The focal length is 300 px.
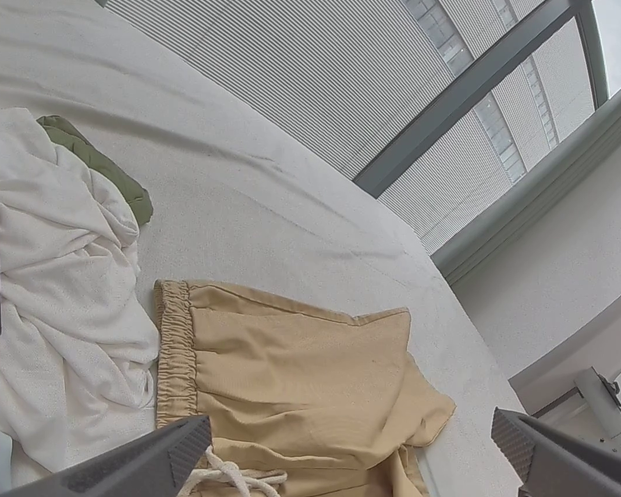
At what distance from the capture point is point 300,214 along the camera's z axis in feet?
2.041

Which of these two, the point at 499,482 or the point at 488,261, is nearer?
the point at 499,482

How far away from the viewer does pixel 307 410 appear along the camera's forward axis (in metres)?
0.236

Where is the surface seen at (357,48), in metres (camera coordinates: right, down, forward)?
(0.174, -0.816, 1.093)

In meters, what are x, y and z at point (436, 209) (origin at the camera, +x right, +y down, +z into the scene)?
(0.734, -0.237, 1.665)

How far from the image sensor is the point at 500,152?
58.48 inches

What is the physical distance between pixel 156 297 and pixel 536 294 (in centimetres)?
213.3

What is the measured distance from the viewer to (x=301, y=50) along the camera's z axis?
105.4 cm

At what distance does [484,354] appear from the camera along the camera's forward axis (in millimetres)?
932

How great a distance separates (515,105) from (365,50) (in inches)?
34.54

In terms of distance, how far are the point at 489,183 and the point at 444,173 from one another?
1.224 ft

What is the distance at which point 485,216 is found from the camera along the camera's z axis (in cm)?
167.6

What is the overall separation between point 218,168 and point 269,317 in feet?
0.956

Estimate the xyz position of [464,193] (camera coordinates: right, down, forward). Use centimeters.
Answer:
(90.2, -33.7, 163.8)

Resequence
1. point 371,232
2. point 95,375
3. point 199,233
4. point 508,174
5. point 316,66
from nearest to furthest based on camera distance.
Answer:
point 95,375 → point 199,233 → point 371,232 → point 316,66 → point 508,174

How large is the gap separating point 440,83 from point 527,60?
49.2 centimetres

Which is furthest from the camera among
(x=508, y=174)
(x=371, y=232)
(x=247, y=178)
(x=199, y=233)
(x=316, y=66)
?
(x=508, y=174)

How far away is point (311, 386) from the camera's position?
28.4 cm

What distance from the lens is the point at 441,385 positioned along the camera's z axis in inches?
20.60

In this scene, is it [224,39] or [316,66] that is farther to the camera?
[316,66]

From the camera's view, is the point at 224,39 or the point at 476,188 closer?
the point at 224,39

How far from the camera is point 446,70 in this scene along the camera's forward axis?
4.022 ft

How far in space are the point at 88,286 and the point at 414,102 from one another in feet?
4.886
